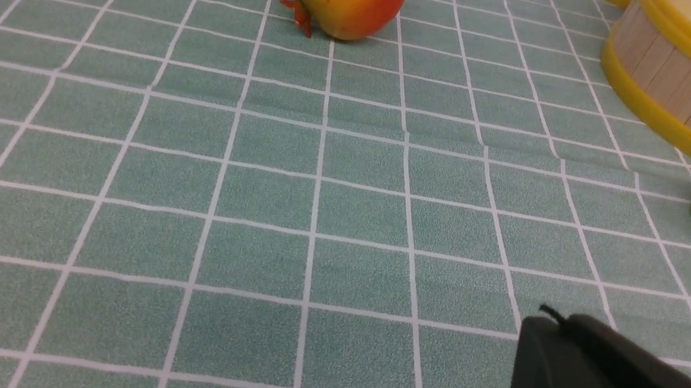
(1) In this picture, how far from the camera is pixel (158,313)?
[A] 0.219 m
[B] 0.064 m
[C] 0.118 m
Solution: A
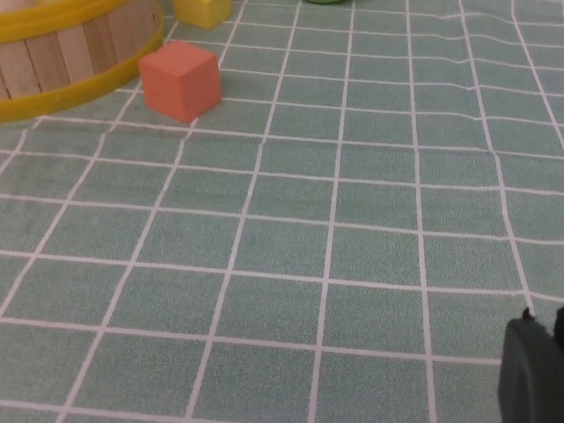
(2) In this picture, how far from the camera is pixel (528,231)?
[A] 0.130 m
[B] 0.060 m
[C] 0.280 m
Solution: C
